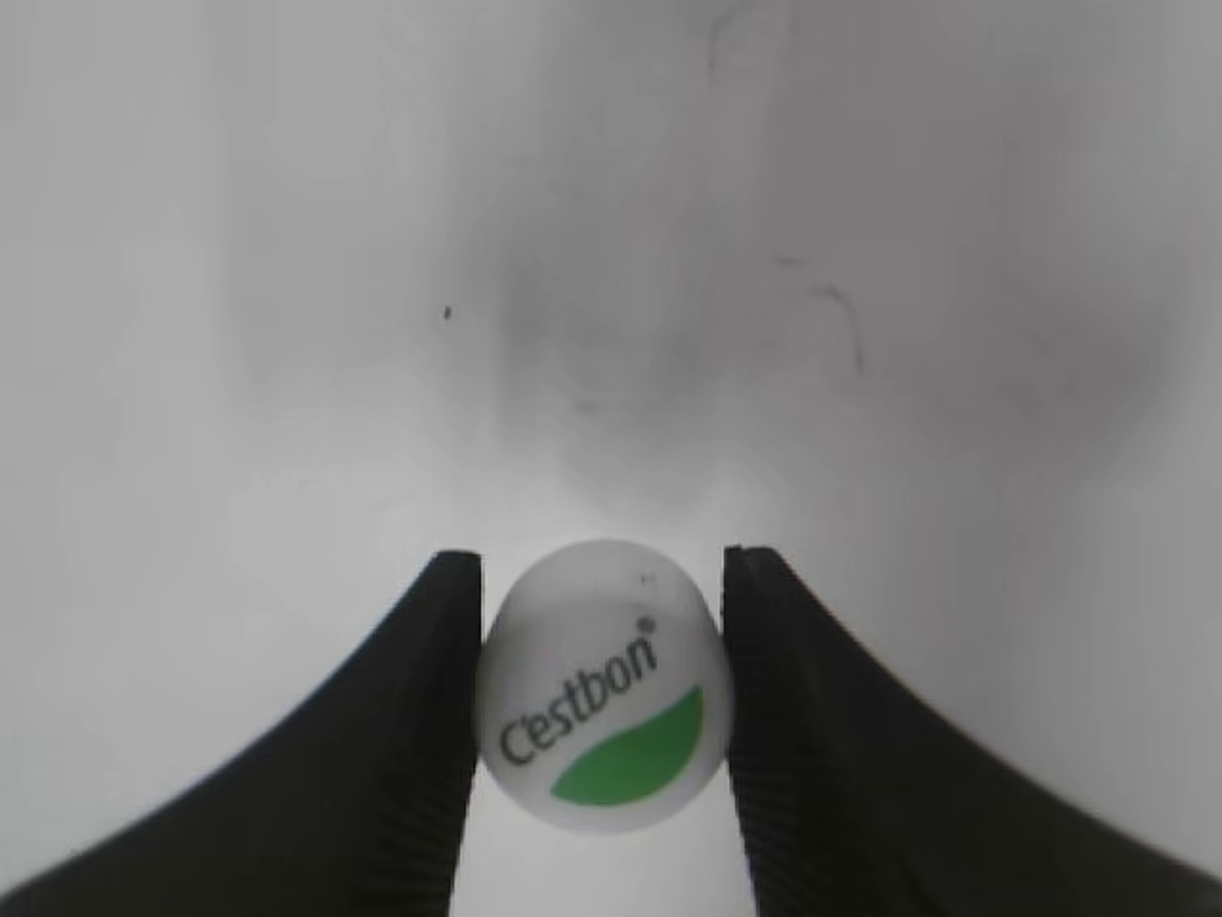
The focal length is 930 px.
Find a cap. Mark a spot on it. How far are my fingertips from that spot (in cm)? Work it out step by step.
Where the fingertips would meet: at (606, 620), depth ≈ 12.1 cm
Cap: at (602, 713), depth ≈ 10.4 cm
Forward = object depth - fingertip depth = 10.4 - 12.1 = -1.7 cm
Right of the fingertips ≈ 0.0 cm
Down from the fingertips ≈ 0.7 cm
Distance = sqrt(forward^2 + right^2 + down^2) = sqrt((-1.7)^2 + 0.0^2 + 0.7^2) = 1.8 cm
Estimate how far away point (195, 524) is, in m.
0.152
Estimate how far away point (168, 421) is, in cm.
14.6
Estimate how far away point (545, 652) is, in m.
0.105
